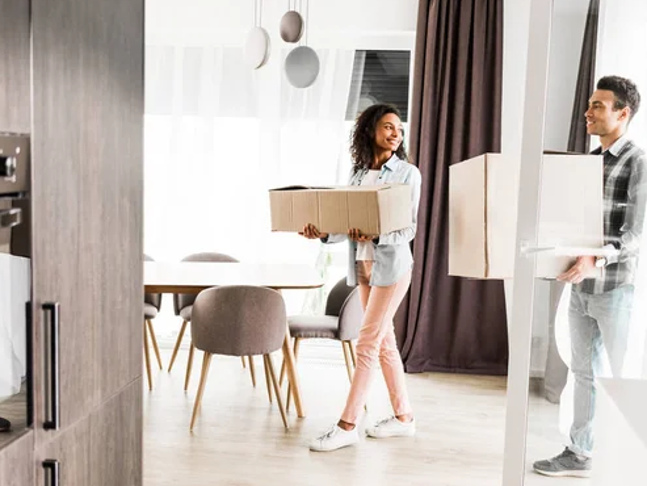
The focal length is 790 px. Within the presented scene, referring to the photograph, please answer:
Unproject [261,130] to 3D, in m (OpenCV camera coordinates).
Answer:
(-0.41, -0.76, 5.33)

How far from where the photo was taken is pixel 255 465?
332cm

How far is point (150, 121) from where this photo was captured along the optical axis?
215 inches

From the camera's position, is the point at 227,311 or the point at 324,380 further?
the point at 324,380

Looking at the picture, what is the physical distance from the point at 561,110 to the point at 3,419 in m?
1.97

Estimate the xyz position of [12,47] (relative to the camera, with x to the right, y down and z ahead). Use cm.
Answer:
(-55, -35, 143)

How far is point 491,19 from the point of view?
493 centimetres

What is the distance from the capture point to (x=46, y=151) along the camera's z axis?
158 cm

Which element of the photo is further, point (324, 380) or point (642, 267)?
point (324, 380)

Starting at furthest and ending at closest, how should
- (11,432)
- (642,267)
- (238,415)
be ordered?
(238,415)
(642,267)
(11,432)

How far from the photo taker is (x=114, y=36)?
6.23 feet

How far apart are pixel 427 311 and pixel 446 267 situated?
1.03ft

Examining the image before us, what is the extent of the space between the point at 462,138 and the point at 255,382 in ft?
6.55

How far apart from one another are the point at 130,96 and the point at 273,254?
3446 mm

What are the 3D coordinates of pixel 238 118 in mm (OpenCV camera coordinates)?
(-579, -842, 5384)

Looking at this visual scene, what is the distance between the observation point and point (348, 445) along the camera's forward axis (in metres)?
3.58

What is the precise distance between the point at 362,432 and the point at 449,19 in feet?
8.74

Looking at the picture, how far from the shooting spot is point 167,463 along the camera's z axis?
3337 mm

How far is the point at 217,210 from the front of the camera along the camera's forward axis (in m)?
5.45

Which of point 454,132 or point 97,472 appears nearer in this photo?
point 97,472

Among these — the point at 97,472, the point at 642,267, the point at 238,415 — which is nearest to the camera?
the point at 97,472

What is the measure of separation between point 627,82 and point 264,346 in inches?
77.5

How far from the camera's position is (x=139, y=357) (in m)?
2.19
